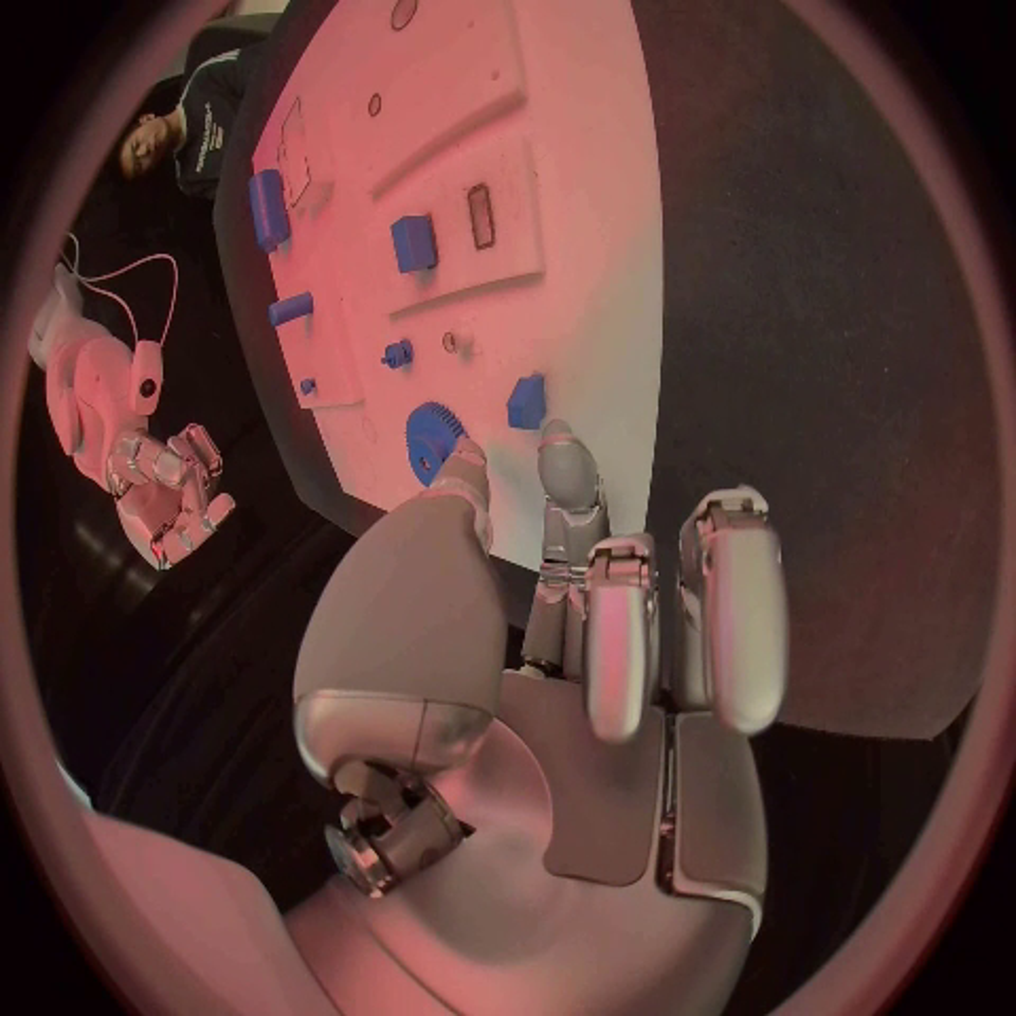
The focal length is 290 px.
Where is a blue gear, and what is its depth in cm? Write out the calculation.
Location: (432, 428)
Endpoints: (410, 463), (448, 409)
Size in the image = sqrt((448 - 410)^2 + (463 - 409)^2) = 66 px
Real size: about 4.7 cm
Distance = focal length * real size / size in the image = 290 * 4.7 / 66 = 20.7 cm
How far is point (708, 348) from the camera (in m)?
0.102
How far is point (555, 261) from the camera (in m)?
0.114
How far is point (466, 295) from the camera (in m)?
0.144
